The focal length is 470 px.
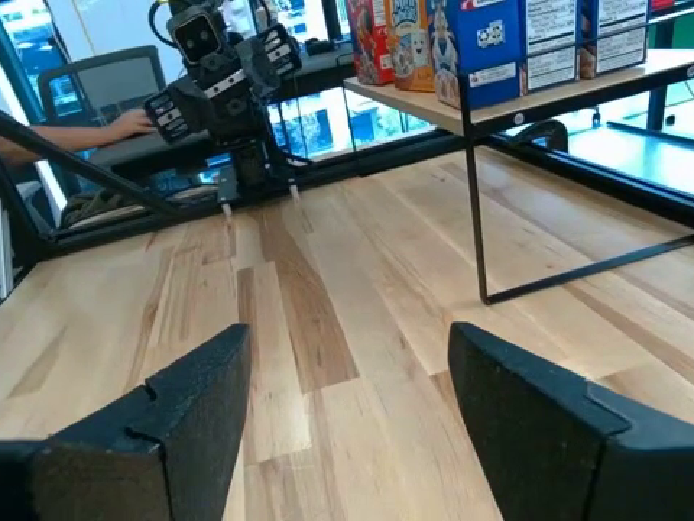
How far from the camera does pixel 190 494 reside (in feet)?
0.220

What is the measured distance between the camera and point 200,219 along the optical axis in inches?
28.18

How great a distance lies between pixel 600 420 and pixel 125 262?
0.650 metres

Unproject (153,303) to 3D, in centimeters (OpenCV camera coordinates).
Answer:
(-21.2, 4.7, 50.0)

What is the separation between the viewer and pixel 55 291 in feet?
1.901

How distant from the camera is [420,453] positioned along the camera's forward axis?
0.901ft

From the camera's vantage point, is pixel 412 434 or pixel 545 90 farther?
pixel 545 90

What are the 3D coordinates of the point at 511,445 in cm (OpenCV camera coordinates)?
(2.7, 3.1, 8.1)

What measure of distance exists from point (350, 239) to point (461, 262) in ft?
0.467

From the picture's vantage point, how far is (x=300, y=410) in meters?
0.321

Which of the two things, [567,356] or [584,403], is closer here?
[584,403]

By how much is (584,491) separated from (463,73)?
29.6cm

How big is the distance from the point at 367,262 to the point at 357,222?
11.4 cm

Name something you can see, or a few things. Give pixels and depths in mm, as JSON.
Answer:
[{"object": "shelf", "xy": [563, 93], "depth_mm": 339}]

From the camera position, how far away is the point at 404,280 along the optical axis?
1.467 feet

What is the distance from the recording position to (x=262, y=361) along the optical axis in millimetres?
377

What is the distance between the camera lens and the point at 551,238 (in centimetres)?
46.5

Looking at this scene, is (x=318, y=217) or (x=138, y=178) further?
(x=138, y=178)
